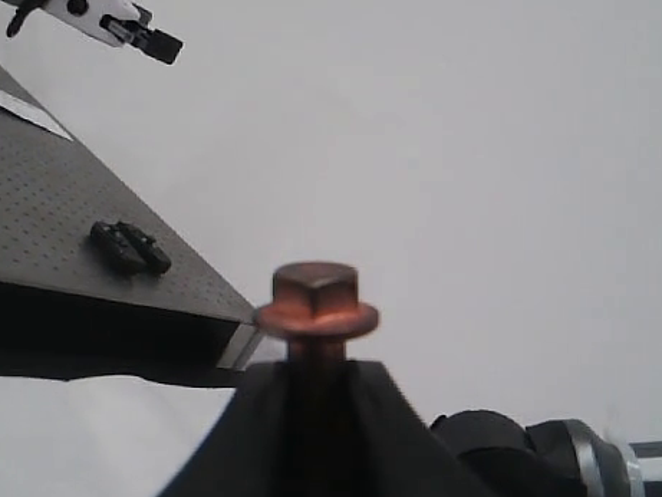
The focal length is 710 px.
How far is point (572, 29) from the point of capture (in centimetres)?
85.7

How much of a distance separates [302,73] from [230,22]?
0.193 m

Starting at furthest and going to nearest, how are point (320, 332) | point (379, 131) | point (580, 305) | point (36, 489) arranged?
point (379, 131) > point (580, 305) > point (36, 489) > point (320, 332)

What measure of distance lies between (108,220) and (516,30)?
611 millimetres

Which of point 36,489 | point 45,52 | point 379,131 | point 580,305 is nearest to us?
point 36,489

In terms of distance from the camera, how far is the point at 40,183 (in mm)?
980

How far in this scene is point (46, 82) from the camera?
4.796 feet

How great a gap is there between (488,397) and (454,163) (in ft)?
0.962

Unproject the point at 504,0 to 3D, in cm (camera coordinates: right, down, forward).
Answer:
(22.1, -31.7, 90.6)

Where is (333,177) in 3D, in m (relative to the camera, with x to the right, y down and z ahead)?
(0.004, -0.102, 1.015)

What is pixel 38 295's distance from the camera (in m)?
0.688

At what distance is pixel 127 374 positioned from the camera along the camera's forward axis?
2.581ft

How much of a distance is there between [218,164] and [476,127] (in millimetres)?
438

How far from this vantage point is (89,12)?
2.372ft

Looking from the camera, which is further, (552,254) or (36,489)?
(552,254)

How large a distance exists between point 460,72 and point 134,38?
41.7 centimetres

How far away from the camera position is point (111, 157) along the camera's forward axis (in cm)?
130.5

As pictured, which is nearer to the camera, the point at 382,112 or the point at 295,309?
the point at 295,309

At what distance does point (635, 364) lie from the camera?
2.527 ft

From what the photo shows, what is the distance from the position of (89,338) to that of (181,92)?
58.1 centimetres

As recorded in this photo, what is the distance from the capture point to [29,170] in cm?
100.3

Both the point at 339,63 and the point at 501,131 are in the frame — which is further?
the point at 339,63

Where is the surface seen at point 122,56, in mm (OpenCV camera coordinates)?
(-395, -364, 1323)
